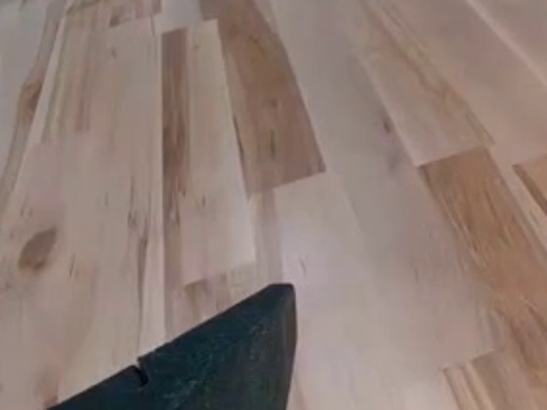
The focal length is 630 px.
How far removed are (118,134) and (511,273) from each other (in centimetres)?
27.0

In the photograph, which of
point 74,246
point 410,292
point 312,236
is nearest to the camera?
point 410,292

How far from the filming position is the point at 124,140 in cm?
41.7

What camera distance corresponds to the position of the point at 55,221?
37.4 cm

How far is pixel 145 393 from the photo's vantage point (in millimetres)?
72

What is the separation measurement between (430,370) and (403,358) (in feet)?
0.040

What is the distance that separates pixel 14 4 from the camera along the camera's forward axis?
65.6cm

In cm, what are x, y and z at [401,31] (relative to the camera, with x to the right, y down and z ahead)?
(8.9, -12.1, 42.9)

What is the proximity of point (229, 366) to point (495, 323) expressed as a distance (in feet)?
0.602

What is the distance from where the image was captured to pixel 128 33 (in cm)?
54.2

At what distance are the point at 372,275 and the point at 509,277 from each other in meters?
0.060

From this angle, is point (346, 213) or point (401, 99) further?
point (401, 99)

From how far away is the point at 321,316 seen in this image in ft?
0.878

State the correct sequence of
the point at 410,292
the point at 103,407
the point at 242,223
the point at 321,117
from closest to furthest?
the point at 103,407 < the point at 410,292 < the point at 242,223 < the point at 321,117

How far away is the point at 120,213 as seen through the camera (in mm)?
362

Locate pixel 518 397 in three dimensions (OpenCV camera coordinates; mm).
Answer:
(88, 70, 212)

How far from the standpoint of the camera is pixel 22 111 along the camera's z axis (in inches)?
19.09

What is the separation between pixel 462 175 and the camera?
12.01 inches

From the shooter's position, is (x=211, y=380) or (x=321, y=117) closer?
(x=211, y=380)

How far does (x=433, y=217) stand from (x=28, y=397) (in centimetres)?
18.9

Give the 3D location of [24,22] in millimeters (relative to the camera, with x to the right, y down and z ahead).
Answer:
(-215, -163, 615)

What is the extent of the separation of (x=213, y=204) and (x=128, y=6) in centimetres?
30.9

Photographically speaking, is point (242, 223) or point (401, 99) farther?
point (401, 99)
